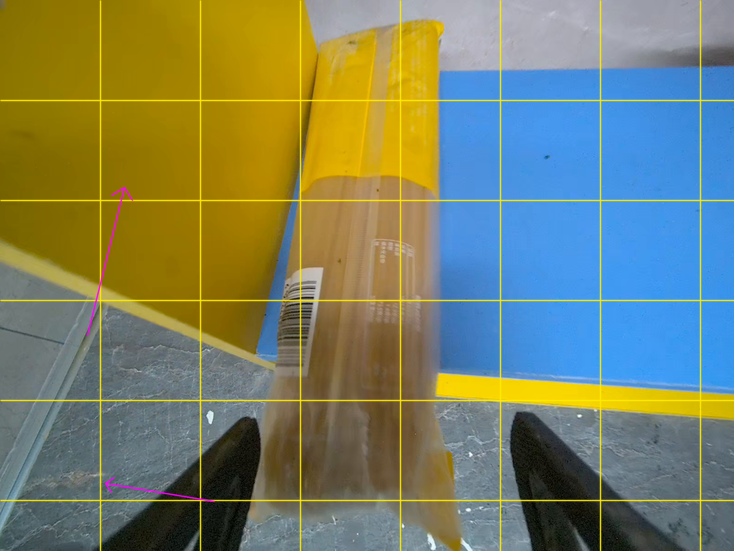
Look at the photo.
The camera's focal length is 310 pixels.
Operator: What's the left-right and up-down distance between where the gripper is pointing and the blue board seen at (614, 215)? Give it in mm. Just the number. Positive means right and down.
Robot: +127, -33
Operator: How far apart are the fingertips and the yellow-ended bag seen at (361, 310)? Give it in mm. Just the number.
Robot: 43
